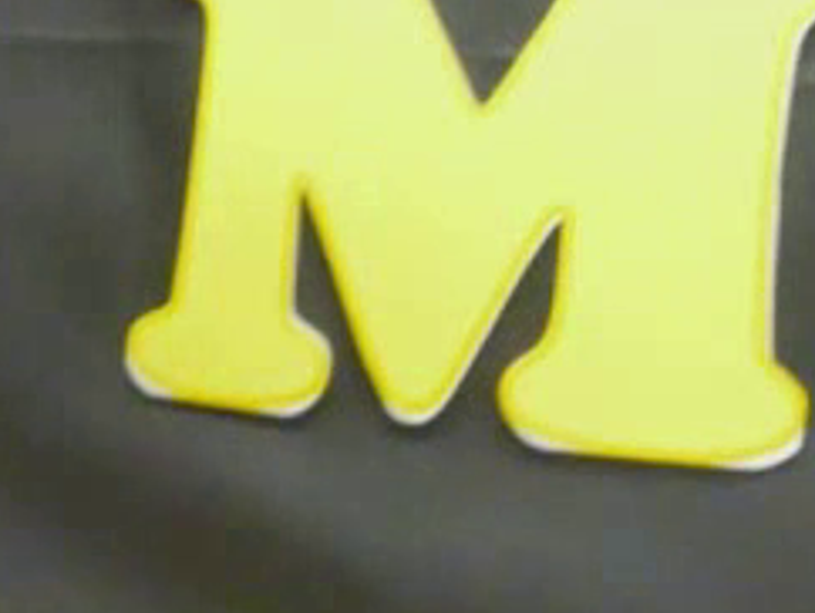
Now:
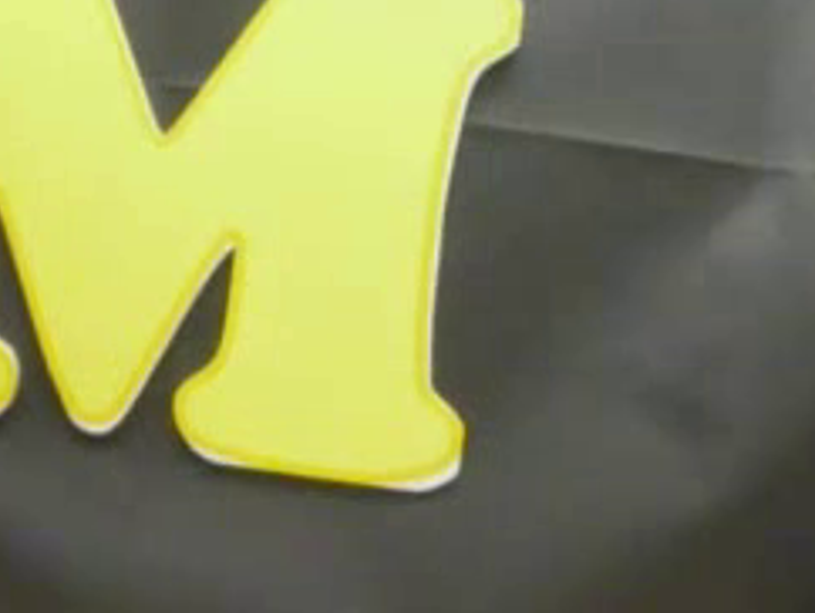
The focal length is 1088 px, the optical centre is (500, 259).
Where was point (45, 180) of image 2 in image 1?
[354, 161]
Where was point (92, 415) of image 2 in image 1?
[411, 404]
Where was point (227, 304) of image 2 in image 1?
[555, 282]
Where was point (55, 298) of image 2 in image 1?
[370, 283]
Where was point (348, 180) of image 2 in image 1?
[680, 145]
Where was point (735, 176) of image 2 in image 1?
out of view
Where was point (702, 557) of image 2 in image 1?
out of view
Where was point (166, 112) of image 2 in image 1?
[482, 84]
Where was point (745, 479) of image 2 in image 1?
out of view
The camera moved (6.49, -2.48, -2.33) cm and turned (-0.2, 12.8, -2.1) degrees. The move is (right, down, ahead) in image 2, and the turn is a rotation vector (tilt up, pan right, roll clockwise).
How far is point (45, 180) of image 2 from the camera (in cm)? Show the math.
Match in image 1: (354, 161)
Lens distortion: too large to triangulate
Depth by eye ≈ 72.2 cm
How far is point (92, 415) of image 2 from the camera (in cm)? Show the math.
Match in image 1: (411, 404)
Lens distortion: too large to triangulate
Depth by eye ≈ 71.3 cm
